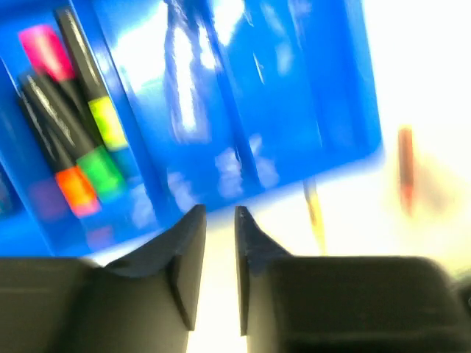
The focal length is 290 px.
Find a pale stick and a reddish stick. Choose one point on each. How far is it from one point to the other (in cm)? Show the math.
Pale stick: pixel (315, 213), depth ≈ 30.6 cm
Reddish stick: pixel (405, 165), depth ≈ 31.1 cm
Gap in the image plane ≈ 11.3 cm
Depth gap = 31.1 − 30.6 = 0.5 cm
Distance = √(gap in the image plane² + depth gap²) = √(11.3² + 0.5²) = 11.3 cm
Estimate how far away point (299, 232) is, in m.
0.312
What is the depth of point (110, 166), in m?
0.245
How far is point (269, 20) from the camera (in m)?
0.251
